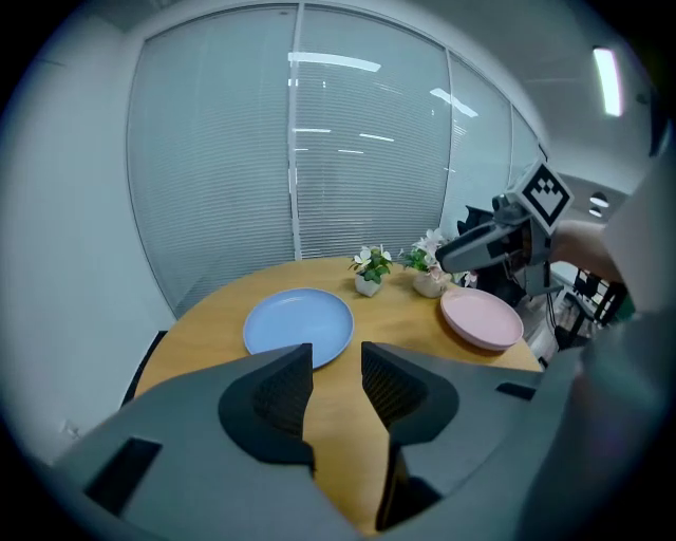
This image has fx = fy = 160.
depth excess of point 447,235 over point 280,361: 111 centimetres.
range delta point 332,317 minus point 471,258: 22 centimetres.
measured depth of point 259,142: 64 centimetres.
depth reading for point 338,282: 55 centimetres.
